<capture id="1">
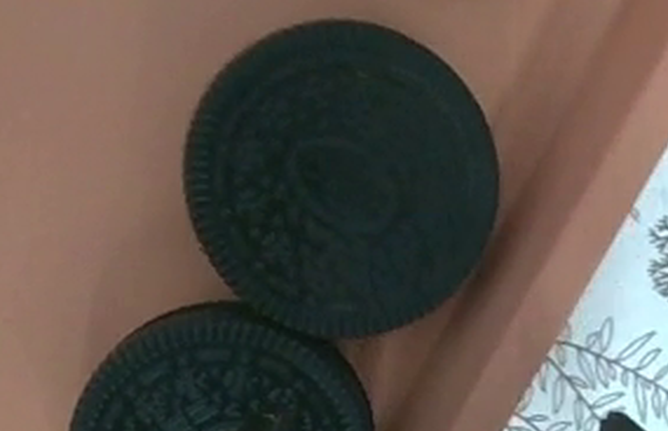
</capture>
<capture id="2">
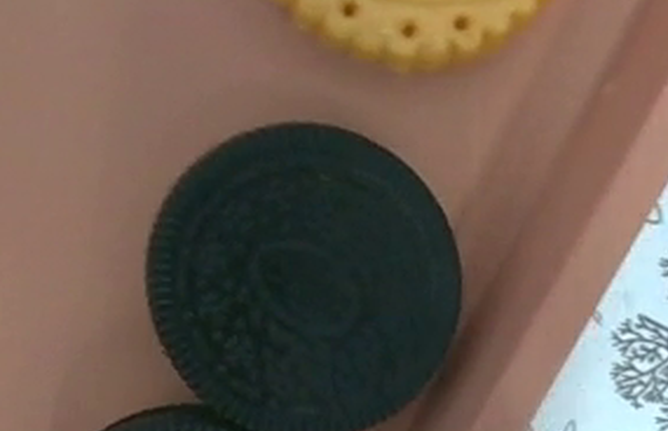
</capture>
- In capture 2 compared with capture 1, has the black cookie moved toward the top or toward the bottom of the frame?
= toward the bottom
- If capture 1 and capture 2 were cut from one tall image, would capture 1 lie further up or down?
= down
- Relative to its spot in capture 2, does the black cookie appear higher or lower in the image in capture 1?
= higher
